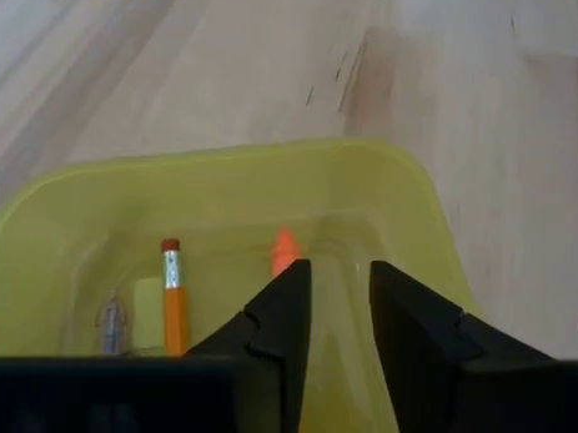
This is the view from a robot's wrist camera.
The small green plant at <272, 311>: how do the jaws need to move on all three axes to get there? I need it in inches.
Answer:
Not in view.
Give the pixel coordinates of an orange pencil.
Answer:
<172, 301>
